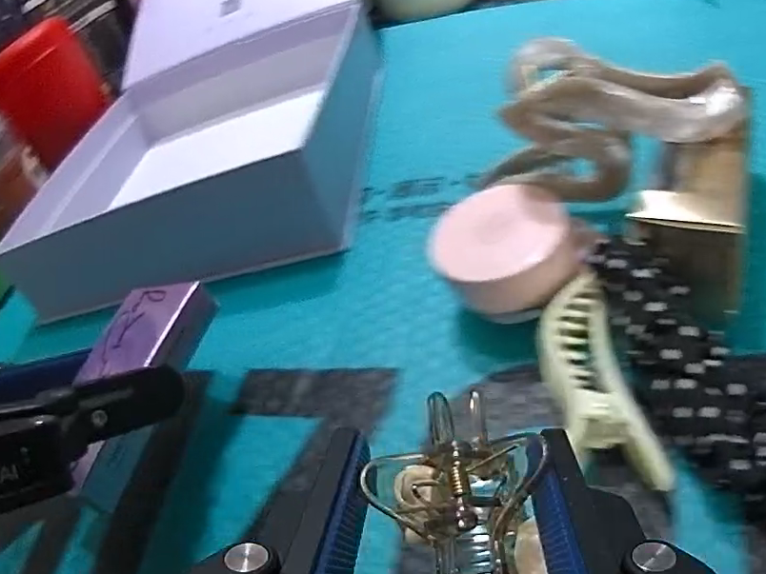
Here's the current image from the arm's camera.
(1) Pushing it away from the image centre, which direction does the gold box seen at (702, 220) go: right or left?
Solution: Right
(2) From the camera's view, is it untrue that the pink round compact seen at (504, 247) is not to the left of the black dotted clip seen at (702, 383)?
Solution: Yes
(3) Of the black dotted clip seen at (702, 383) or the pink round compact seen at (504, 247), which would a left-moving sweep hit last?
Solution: The pink round compact
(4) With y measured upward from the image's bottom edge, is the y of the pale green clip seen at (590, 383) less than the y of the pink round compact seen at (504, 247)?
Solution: Yes
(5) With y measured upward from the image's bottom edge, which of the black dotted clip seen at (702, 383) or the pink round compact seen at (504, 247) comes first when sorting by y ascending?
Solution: The black dotted clip
